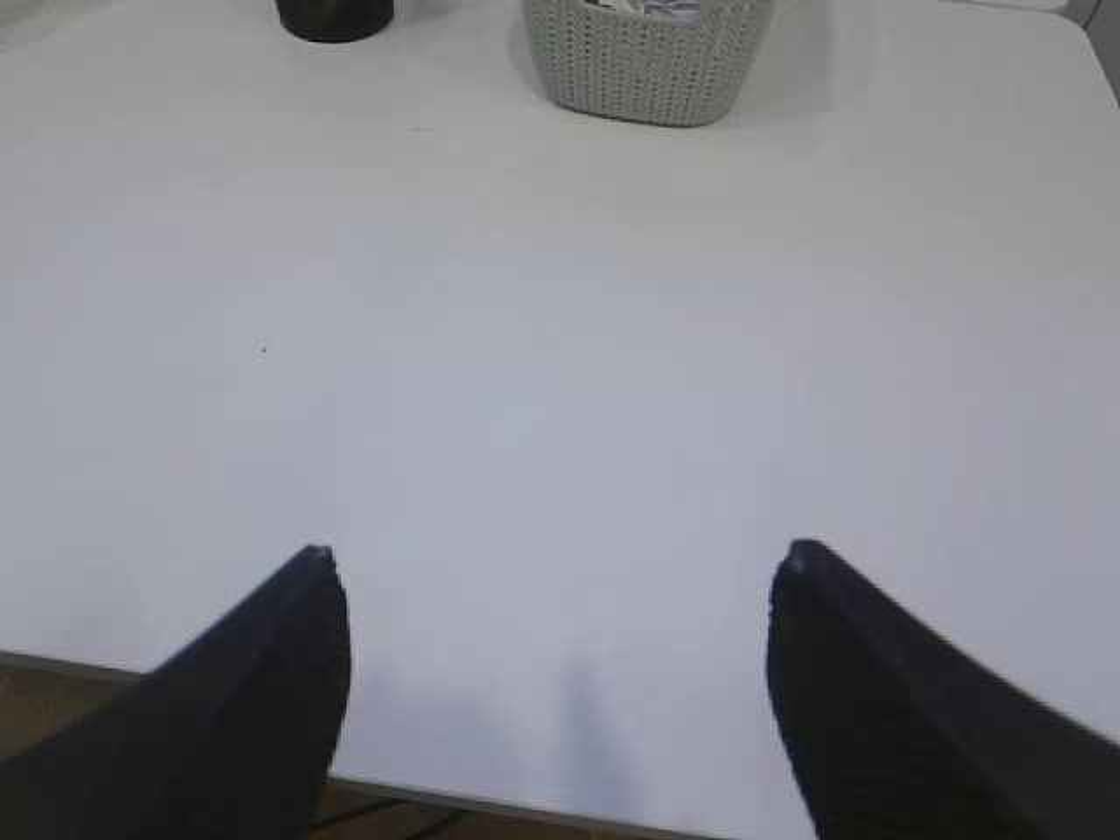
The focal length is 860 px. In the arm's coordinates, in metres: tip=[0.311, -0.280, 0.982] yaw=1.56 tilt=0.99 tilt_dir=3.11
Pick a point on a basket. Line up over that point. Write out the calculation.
Basket: pixel (651, 70)
Going straight down, the gripper lands at: (530, 783)
Gap right in the picture ≈ 0.071 m
Gap up in the picture ≈ 0.377 m
Picture right, in the arm's axes = (cos(yaw), sin(yaw)) = (cos(1.56), sin(1.56)) = (0.011, 1.000)
Picture up, in the arm's axes = (-sin(yaw), cos(yaw)) = (-1.000, 0.011)
Move = gap right × picture right + gap up × picture up = 0.071 × (0.011, 1.000) + 0.377 × (-1.000, 0.011) = (-0.376, 0.075) m
Goal = tip + move = (0.311, -0.280) + (-0.376, 0.075) = (-0.065, -0.205) m
Distance to move = √((-0.376)² + 0.075²) = 0.383 m
Lined up to begin with (within 0.02 m)? 0.383 ≥ 0.02, so no
